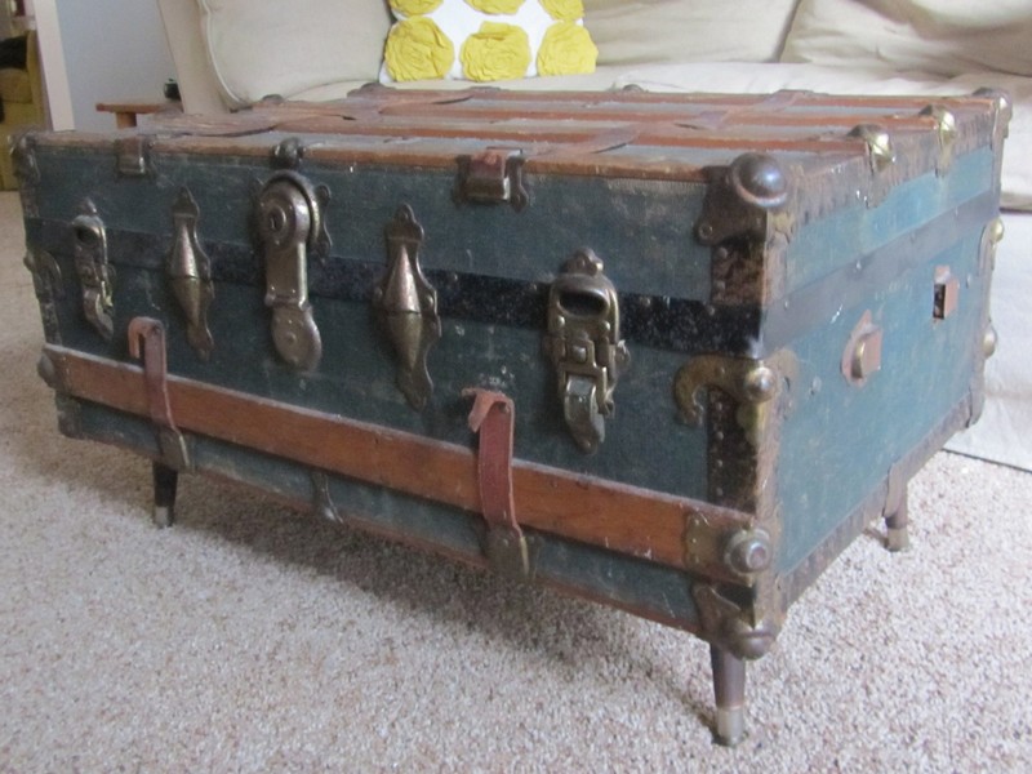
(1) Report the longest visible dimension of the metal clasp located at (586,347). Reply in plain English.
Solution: Maybe 15 cm.
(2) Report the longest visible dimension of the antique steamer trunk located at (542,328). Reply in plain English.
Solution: Maybe 76 cm.
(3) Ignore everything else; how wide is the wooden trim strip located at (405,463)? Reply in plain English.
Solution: It measures about 4 cm.
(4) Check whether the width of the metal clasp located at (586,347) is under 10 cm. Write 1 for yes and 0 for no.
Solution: 1
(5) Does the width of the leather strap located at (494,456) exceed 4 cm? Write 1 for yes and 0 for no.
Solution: 0
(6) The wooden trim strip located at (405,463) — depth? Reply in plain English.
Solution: The depth is 135 cm.
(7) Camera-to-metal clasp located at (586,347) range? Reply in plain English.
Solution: About 122 cm.
